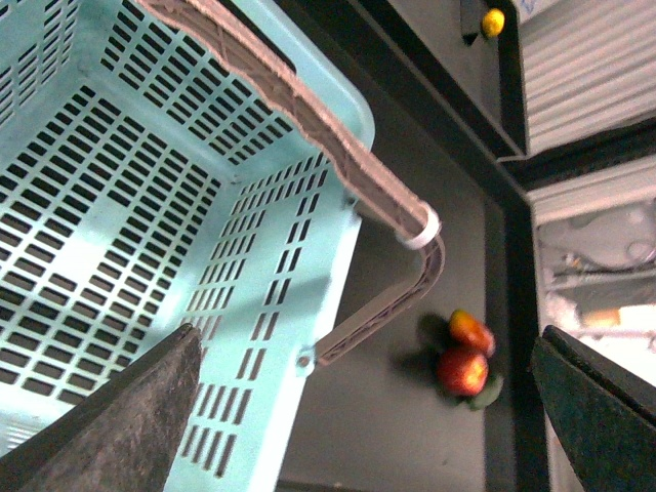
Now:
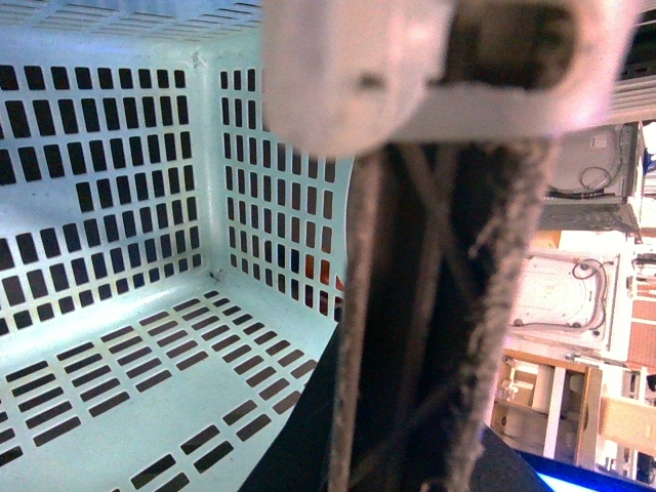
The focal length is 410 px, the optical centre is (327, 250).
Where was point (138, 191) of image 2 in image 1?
hidden
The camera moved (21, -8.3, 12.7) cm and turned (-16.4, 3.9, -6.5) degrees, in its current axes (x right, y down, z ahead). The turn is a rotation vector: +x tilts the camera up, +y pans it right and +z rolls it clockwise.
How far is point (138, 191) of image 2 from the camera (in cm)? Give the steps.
In image 1: hidden, so can't triangulate
Depth by eye ~ 30.7 cm
